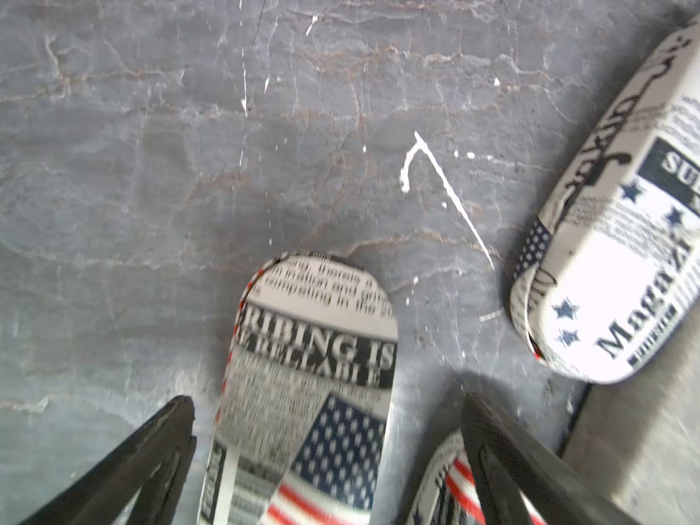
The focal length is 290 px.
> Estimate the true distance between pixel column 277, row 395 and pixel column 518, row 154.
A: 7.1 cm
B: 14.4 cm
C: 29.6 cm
B: 14.4 cm
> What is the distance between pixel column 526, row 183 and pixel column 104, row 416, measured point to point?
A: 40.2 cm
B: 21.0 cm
B: 21.0 cm
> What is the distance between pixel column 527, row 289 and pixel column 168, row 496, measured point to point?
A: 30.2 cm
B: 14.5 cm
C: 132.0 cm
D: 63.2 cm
B: 14.5 cm
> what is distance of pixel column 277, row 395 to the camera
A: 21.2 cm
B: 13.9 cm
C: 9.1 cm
C: 9.1 cm
